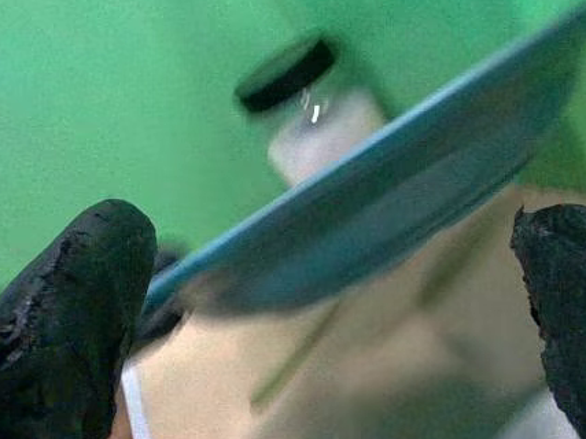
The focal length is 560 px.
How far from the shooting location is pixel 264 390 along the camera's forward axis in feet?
1.34

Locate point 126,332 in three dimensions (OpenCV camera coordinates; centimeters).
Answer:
(-2.5, 1.7, 8.6)

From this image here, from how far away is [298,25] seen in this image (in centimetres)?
49.6

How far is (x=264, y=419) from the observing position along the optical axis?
38.5cm

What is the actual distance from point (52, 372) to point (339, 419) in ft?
0.97

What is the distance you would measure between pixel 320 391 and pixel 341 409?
0.092ft

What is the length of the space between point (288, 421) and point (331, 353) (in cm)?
5.4

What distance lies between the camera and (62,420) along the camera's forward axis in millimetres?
67

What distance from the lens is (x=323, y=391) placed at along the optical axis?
36.7cm

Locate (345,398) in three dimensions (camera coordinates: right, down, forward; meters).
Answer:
(0.032, 0.110, 0.349)

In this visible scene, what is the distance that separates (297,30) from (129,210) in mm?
448

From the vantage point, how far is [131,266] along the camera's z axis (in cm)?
9.0

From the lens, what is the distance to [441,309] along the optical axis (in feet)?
1.16

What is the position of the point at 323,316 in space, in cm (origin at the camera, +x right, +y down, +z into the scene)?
(2.3, 7.4, 42.9)

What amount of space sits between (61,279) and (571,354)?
0.07m

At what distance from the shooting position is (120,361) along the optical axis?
0.270 ft

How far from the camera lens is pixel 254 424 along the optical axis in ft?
1.27
